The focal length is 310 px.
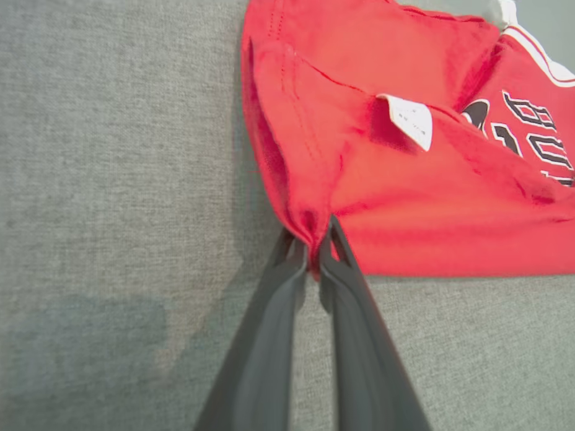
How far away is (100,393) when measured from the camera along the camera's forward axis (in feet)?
0.285

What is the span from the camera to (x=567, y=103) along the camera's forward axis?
0.266 m

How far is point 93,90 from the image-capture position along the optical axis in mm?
106

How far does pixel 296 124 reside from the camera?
4.95 inches

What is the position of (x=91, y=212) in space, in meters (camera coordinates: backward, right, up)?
(-0.096, -0.061, 0.001)

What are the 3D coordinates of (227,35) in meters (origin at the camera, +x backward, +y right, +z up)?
(-0.135, -0.027, 0.082)

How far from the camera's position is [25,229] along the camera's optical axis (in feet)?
0.292

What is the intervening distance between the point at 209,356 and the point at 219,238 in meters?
0.039

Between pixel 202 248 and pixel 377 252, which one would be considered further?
pixel 377 252

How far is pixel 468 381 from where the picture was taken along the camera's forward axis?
13.6 cm

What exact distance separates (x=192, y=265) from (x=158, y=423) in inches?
1.85

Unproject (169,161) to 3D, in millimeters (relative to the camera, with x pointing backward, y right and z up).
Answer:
(-109, -42, 19)

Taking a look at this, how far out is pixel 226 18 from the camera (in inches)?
5.44

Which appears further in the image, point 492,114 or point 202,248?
point 492,114

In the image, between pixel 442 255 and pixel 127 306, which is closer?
pixel 127 306

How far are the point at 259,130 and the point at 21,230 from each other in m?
0.083

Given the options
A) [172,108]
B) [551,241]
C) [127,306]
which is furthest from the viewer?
[551,241]

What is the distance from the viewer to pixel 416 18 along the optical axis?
195mm

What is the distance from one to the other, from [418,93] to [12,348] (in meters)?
0.211

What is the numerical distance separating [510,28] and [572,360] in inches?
10.66

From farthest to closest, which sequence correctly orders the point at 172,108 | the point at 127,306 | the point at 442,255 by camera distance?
1. the point at 442,255
2. the point at 172,108
3. the point at 127,306

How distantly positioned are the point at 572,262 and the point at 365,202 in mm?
172

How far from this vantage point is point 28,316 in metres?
0.085
